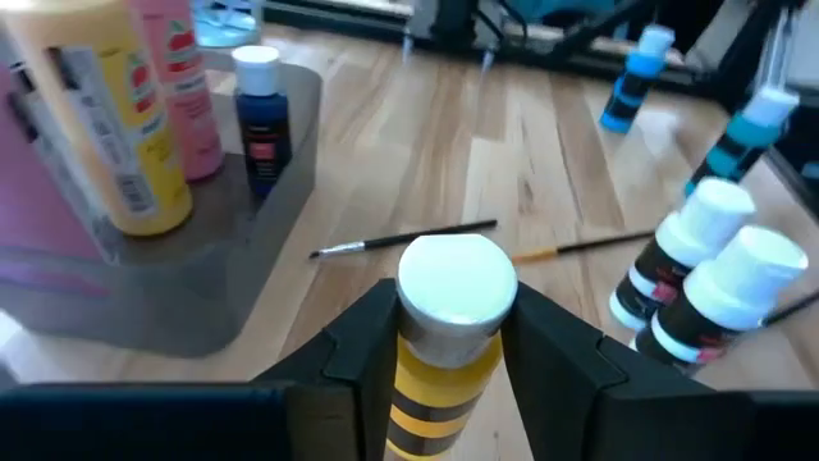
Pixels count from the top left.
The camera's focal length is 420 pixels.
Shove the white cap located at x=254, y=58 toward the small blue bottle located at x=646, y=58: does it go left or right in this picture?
right
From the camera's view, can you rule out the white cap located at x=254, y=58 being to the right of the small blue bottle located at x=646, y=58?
yes
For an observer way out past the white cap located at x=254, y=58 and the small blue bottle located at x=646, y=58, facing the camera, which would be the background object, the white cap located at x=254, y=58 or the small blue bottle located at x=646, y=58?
the white cap
